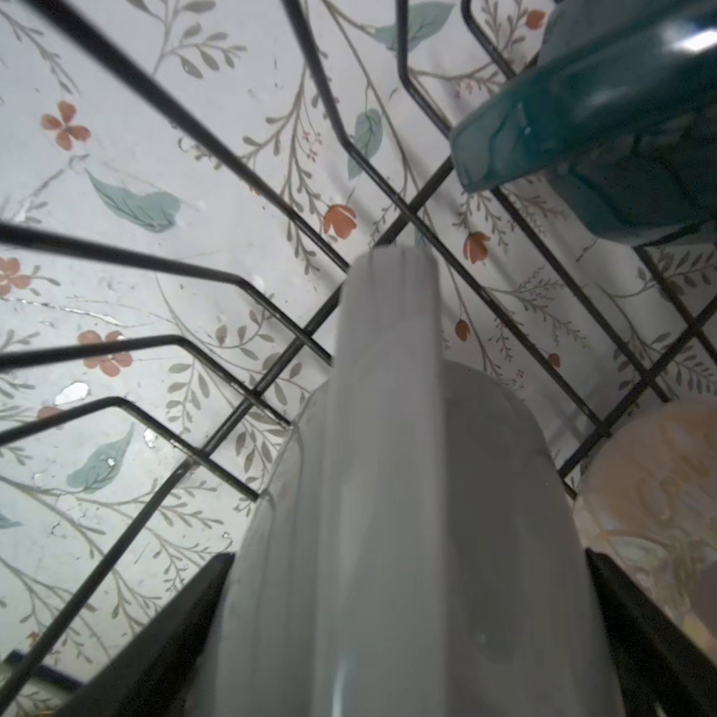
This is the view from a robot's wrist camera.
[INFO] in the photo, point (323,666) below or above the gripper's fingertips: below
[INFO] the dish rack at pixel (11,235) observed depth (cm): 13.0
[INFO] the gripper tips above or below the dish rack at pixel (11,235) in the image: below
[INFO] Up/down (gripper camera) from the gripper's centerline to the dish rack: up
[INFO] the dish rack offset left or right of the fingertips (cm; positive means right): -12.8
